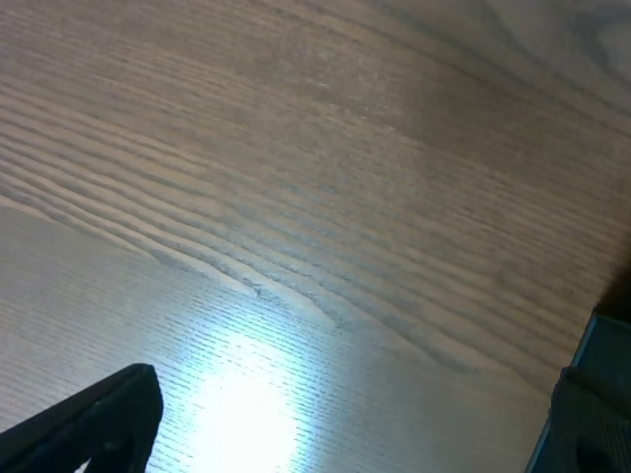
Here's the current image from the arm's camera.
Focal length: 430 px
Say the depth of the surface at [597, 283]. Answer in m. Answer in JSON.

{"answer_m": 0.279}

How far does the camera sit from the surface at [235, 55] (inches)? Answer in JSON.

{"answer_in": 12.0}

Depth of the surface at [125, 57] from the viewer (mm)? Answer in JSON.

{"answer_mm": 314}

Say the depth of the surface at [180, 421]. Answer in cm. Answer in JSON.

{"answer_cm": 31.8}

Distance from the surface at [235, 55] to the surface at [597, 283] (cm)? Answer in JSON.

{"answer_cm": 29.8}

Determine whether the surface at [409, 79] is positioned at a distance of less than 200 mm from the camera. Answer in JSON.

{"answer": false}

